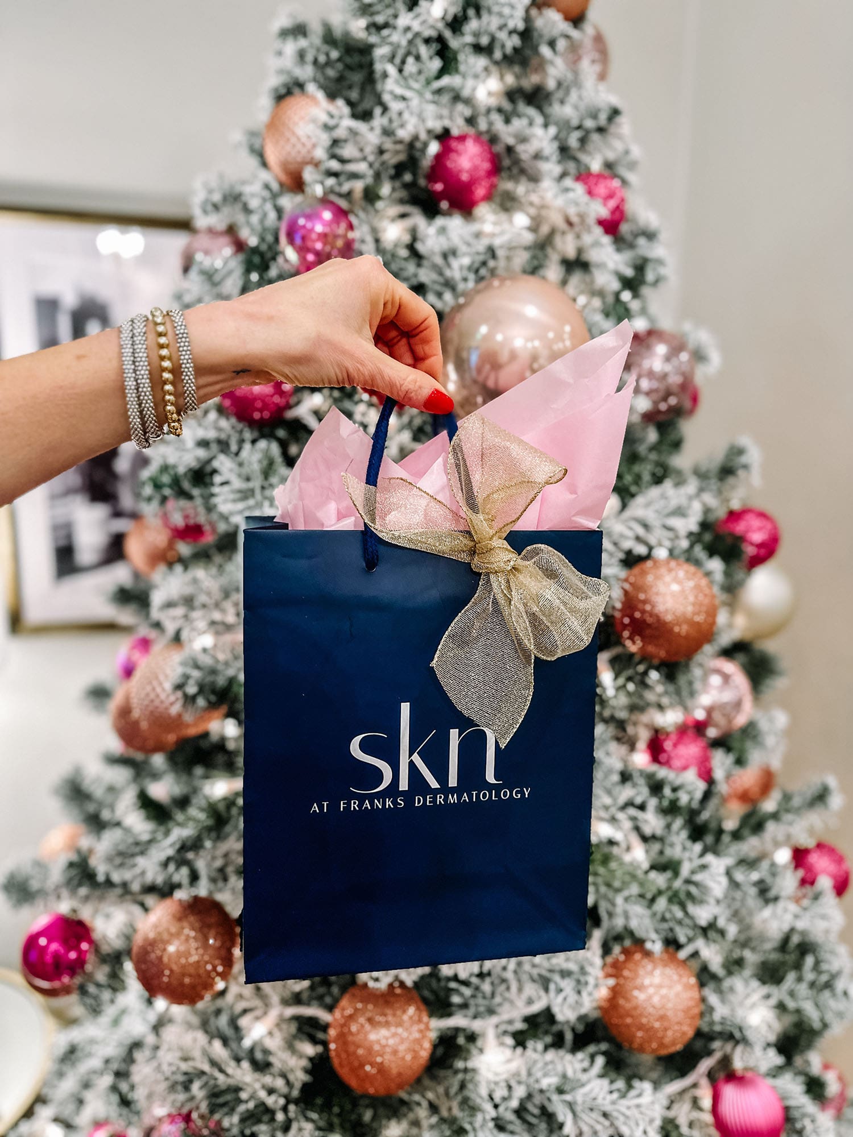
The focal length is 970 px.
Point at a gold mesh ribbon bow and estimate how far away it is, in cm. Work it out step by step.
Pixel: (507, 576)
Edges: (459, 424), (525, 713)
Span in pixels = sqrt((525 - 459)^2 + (713 - 424)^2) = 296 px
Physical span ≈ 15.2 cm
Depth = focal length * physical span / span in pixels = 970 * 15.2 / 296 = 49.8 cm
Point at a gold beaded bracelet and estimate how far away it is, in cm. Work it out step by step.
Pixel: (166, 372)
Edges: (157, 308), (176, 436)
Span in pixels = sqrt((176 - 157)^2 + (436 - 308)^2) = 129 px
Physical span ≈ 7.0 cm
Depth = focal length * physical span / span in pixels = 970 * 7.0 / 129 = 52.6 cm
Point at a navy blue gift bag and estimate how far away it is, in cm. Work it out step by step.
Pixel: (398, 770)
Edges: (384, 415), (452, 961)
Span in pixels = sqrt((452 - 384)^2 + (961 - 415)^2) = 550 px
Physical span ≈ 28.5 cm
Depth = focal length * physical span / span in pixels = 970 * 28.5 / 550 = 50.3 cm
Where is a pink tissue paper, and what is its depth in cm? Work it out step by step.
Pixel: (528, 409)
Edges: (275, 498), (626, 409)
Span in pixels = sqrt((626 - 275)^2 + (498 - 409)^2) = 362 px
Physical span ≈ 19.7 cm
Depth = focal length * physical span / span in pixels = 970 * 19.7 / 362 = 52.8 cm
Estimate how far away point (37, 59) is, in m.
1.16
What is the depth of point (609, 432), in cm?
52.0
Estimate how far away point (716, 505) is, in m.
0.90
